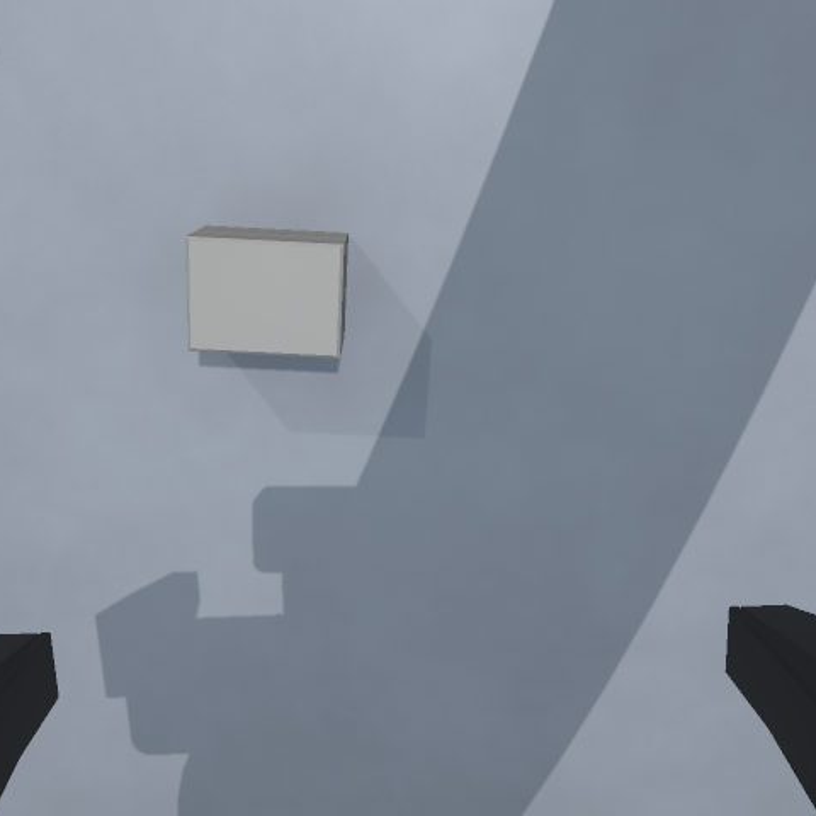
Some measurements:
Give the end-effector-frame move to the block, all three parts. Reply in plain English. About 3.5 cm to the left, 3.8 cm up and 15.1 cm forward.
In the end effector frame, what up/down move lines me up with the spot at pixel (245,806)? Reply in plain English. Approximately 17.9 cm down.
Sideways, where's the spot at pixel (245,806) compared to the fingertips? Reply in plain English. It's 5.6 cm to the left.
Still short of the spot at pixel (245,806) after the jaws advance 30 cm straight ahead? Return a boolean. false
